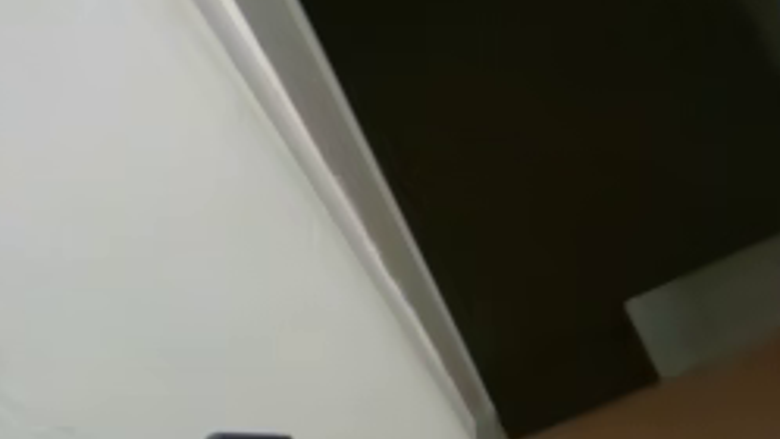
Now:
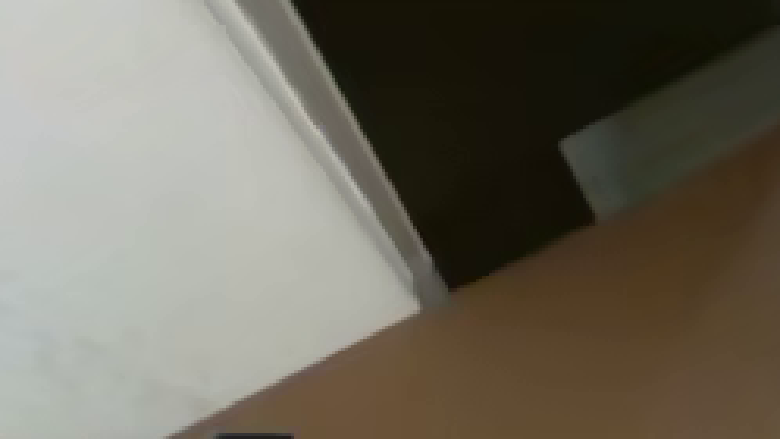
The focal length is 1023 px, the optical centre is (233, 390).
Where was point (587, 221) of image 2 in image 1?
[651, 381]
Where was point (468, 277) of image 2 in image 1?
[529, 429]
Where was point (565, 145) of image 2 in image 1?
[631, 306]
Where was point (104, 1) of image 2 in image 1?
[212, 167]
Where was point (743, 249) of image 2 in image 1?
out of view
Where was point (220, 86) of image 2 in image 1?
[309, 244]
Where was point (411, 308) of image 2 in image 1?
out of view
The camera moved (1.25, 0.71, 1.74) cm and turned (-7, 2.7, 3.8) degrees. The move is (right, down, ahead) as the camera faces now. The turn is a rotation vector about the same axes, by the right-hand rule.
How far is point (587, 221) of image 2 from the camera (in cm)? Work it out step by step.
Match in image 1: (651, 381)
Lens distortion: small
With the camera's turn undone = (651, 381) rotated by (7, -2.7, -3.8) degrees = (594, 231)
Parallax in y = 231 − 221 = 10 px
Pixels from centre = 231 − 390 = -159 px
Depth = (focal length × move down − pixels from centre × move ahead) ÷ parallax = (1023 × 0.71 − (-159) × 1.74) ÷ 10 = (726.33 − (-276.66)) ÷ 10 = 1002.99 ÷ 10 = 100.3 cm
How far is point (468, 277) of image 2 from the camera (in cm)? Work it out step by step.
Match in image 1: (529, 429)
Lens distortion: small
With the camera's turn undone = (529, 429) rotated by (7, -2.7, -3.8) degrees = (476, 286)
Parallax in y = 286 − 277 = 9 px, too small to triangulate
Depth ≈ 102.3 cm
